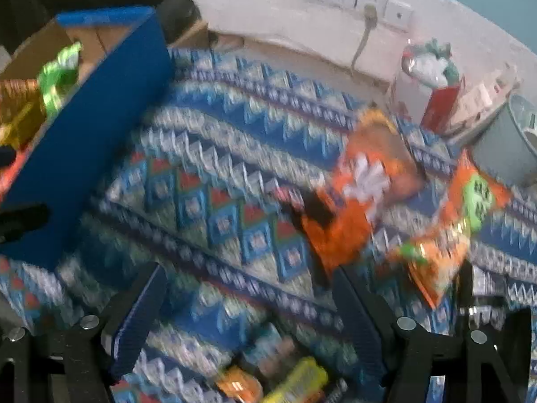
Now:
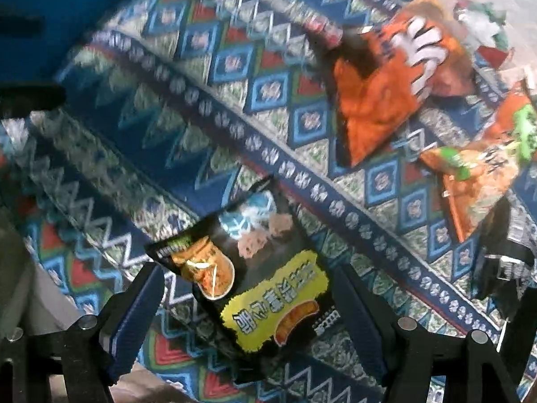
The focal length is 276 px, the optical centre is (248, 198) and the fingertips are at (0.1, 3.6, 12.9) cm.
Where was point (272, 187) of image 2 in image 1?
[274, 320]
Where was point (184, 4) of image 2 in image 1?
[170, 174]
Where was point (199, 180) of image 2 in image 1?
[221, 326]
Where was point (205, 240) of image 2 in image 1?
[235, 367]
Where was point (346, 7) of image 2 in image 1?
[304, 137]
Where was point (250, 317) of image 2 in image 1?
out of view
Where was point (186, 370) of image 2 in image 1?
out of view
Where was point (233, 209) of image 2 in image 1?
[251, 344]
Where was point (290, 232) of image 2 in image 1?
[293, 350]
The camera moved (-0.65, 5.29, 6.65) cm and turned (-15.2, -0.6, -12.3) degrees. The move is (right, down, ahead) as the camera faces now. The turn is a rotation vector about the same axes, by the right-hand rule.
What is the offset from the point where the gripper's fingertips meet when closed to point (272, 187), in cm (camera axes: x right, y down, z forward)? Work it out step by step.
In image 1: (274, 320)
Lens distortion: too large to triangulate
Estimated depth ~ 16.7 cm
Right of the camera = (x - centre x) * depth / focal length = (272 - 248) * 16.7 / 276 = 1.5 cm
Down from the camera = (y - centre y) * depth / focal length = (187 - 198) * 16.7 / 276 = -0.7 cm
Offset = (right, down, depth) - fingertips = (1.5, -0.7, 16.7) - (0.1, 3.6, 12.9) = (1.4, -4.3, 3.8) cm
Between the fingers? no
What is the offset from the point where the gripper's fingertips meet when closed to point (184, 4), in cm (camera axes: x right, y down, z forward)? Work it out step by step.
In image 1: (170, 174)
Lens distortion: too large to triangulate
Estimated depth ~ 18.3 cm
Right of the camera ~ -5.4 cm
Down from the camera ~ -16.1 cm
Offset = (right, down, depth) - fingertips = (-5.4, -16.1, 18.3) - (0.1, 3.6, 12.9) = (-5.5, -19.7, 5.4) cm
Between the fingers? no
